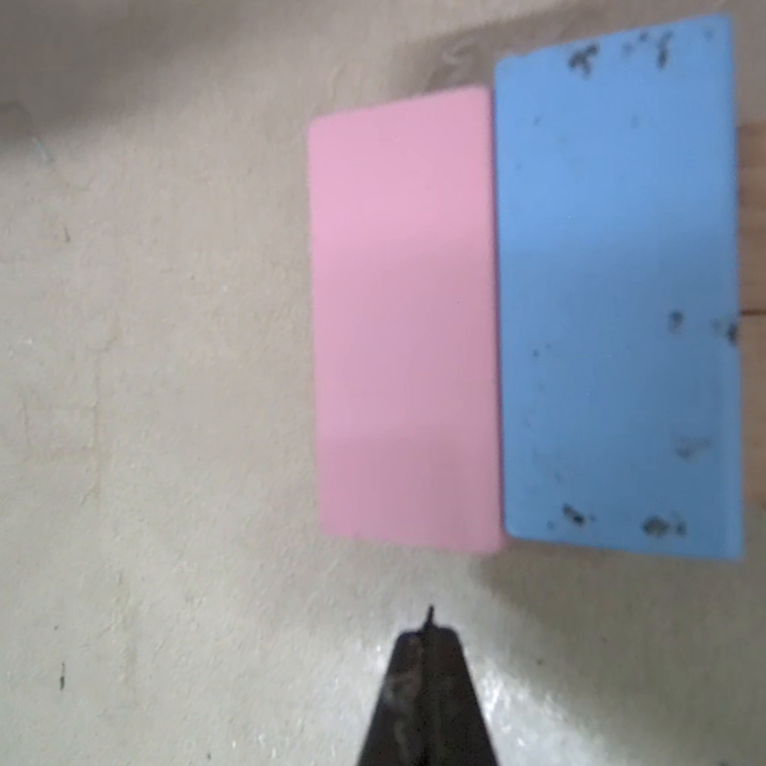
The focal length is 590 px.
From the camera's spot, on which side of the blue block at pixel (612, 113) should I tell someone to look for the pink block at pixel (396, 160), left or right? -> Left
An arrow drawn on the photo from the pink block at pixel (396, 160) to the blue block at pixel (612, 113) points which way horizontally, left or right? -> Right
